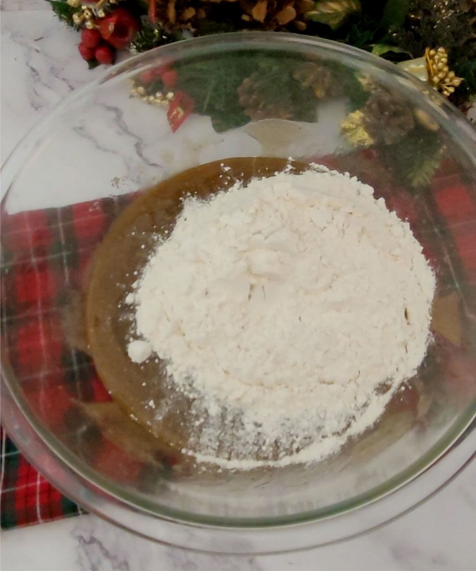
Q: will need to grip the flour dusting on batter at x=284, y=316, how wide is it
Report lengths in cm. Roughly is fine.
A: 17 cm.
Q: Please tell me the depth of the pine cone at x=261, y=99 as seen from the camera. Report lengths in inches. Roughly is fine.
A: 19 in.
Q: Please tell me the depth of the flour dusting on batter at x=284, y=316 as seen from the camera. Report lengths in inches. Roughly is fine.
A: 17 in.
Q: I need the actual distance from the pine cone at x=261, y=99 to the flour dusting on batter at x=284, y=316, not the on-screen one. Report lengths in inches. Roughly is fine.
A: 5 in.
